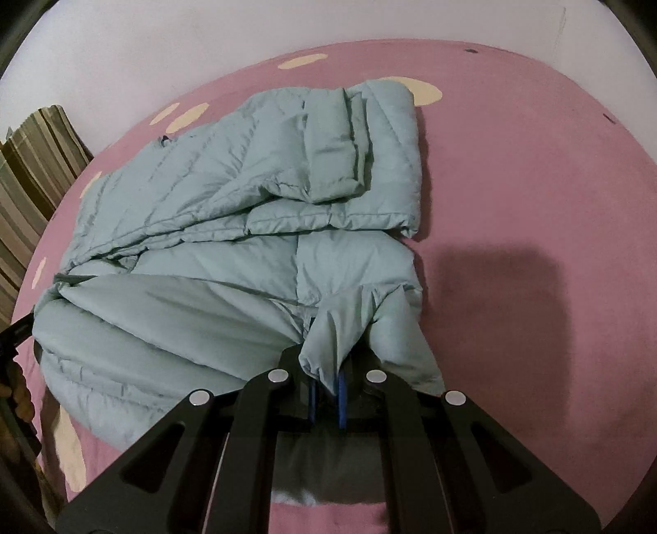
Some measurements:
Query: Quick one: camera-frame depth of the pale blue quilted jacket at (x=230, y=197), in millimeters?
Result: It's 138 millimeters away.
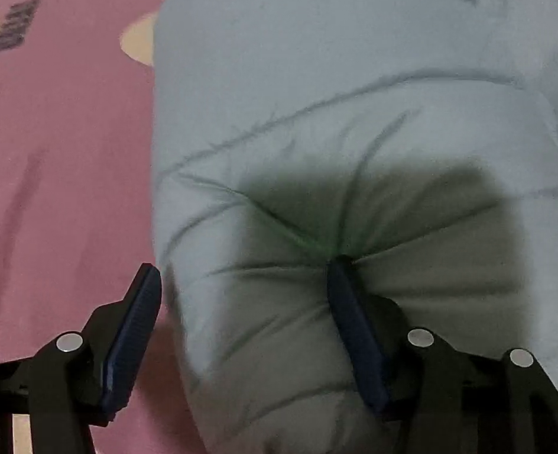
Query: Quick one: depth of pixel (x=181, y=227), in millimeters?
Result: It's 113 millimeters away.
